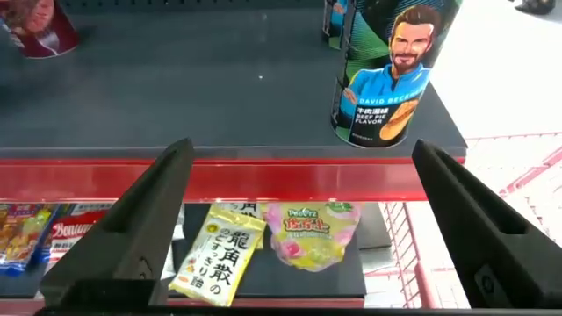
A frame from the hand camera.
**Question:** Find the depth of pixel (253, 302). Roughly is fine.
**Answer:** Approx. 0.57 metres

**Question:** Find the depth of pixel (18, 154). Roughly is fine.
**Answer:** Approx. 0.24 metres

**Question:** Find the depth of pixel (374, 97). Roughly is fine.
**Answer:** Approx. 0.20 metres

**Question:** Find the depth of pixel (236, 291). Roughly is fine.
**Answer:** Approx. 0.57 metres

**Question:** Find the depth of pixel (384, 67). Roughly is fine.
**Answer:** Approx. 0.18 metres

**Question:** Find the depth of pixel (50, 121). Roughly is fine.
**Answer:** Approx. 0.27 metres

